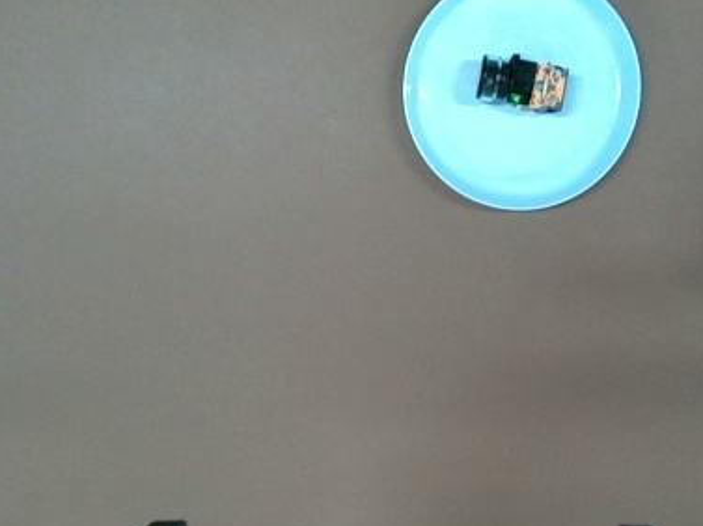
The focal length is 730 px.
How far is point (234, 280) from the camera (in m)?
0.61
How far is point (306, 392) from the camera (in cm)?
62.8
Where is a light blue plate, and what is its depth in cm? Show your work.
Position in the image: (510, 157)
Endpoints: (403, 88), (640, 88)
Size in the image = 640 - 403 = 237 px
True size ≈ 18.7 cm
Depth = focal length · true size / size in the image = 730 · 18.7 / 237 = 57.6 cm
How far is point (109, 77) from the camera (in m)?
0.58
